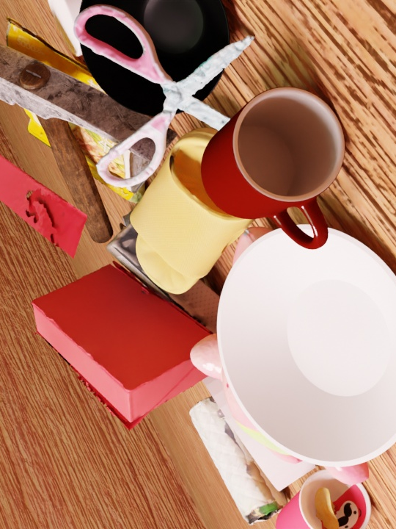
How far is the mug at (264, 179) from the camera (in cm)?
45.8
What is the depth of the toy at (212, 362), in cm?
59.6
